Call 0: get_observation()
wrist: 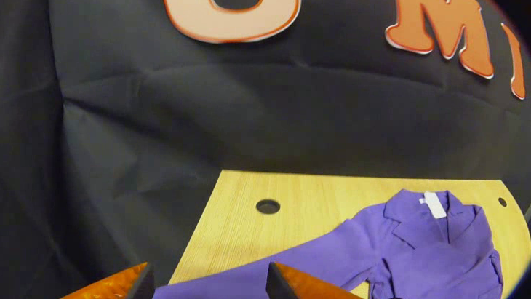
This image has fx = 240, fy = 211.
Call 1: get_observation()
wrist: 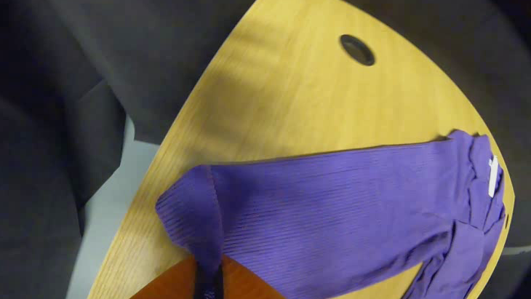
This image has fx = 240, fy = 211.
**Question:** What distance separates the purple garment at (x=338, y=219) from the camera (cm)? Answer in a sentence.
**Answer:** That's 18.4 cm.

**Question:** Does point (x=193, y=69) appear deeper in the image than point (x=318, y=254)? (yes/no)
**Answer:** Yes

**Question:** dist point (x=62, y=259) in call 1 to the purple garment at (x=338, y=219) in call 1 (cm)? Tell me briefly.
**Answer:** Close to 83.0 cm.

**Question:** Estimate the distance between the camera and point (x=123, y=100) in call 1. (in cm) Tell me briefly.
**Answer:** Around 56.8 cm.

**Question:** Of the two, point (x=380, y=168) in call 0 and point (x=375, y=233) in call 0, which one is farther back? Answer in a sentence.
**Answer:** Point (x=380, y=168) in call 0 is deeper.

